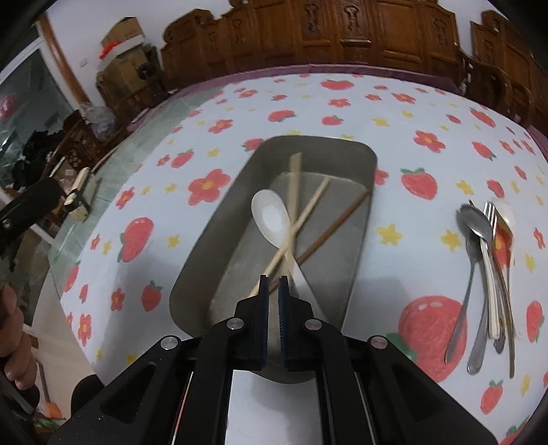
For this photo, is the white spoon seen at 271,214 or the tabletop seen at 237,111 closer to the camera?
the white spoon
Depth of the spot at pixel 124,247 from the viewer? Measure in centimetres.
26.6 cm
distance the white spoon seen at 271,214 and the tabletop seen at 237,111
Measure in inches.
13.2 in
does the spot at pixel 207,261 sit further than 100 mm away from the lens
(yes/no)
yes
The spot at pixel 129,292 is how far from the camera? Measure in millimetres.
218 mm
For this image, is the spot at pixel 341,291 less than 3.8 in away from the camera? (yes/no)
no
